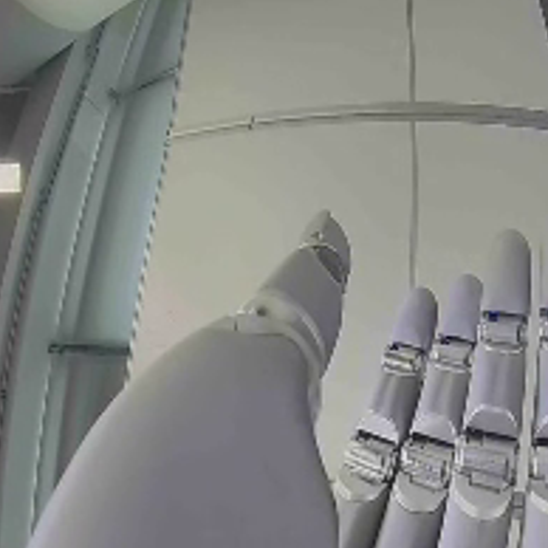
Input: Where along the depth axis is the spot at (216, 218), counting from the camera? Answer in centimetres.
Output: about 118.6 cm
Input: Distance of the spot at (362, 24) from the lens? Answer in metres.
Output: about 1.160 m
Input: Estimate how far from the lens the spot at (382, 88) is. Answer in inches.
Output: about 42.6 in
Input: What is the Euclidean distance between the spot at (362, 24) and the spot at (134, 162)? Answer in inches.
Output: about 47.1 in
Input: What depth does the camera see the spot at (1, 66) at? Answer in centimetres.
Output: about 162.0 cm
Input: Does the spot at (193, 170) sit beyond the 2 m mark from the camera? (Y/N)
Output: N
